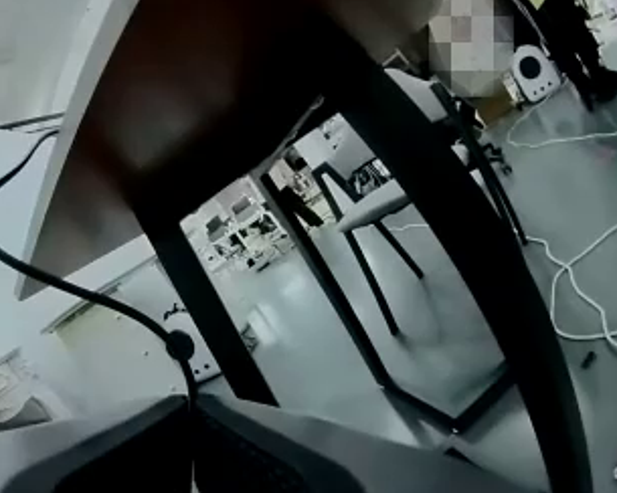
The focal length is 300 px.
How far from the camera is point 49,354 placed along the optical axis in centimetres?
127.7

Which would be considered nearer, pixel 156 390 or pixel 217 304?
pixel 217 304

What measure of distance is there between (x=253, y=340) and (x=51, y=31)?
19.174ft

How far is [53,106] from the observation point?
4.656 m

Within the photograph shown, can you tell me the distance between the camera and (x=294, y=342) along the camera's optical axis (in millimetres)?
1506

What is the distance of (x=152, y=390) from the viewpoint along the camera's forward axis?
1.228 m

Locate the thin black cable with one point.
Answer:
[174, 344]

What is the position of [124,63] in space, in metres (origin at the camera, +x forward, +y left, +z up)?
(0.122, 0.087, 0.096)

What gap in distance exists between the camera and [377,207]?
2.988 ft

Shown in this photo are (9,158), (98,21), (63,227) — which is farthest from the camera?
(98,21)

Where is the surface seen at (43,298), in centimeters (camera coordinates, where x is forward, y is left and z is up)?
(136.4, 155.7, -33.0)

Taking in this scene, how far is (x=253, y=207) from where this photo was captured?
6.979m

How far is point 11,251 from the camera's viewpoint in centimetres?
127.7

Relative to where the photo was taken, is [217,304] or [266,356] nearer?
[217,304]

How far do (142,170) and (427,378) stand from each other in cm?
85.3

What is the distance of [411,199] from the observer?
27.3cm

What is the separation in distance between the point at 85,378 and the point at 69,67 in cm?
628.0

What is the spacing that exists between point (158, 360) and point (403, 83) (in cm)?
157.2
